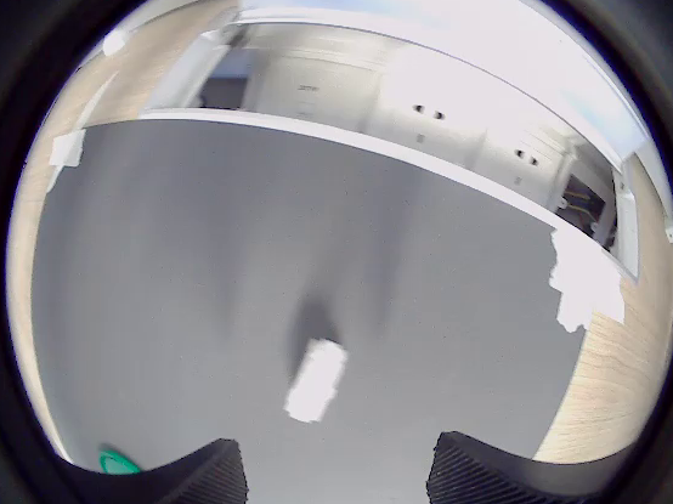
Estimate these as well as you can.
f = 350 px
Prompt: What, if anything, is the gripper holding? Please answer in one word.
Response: Nothing

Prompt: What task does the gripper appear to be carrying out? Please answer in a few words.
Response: Possibly reaching for the small white object

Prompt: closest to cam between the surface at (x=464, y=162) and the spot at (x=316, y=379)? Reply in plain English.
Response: Looks like the spot at (x=316, y=379).

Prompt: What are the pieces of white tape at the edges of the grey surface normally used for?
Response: Holding things in place

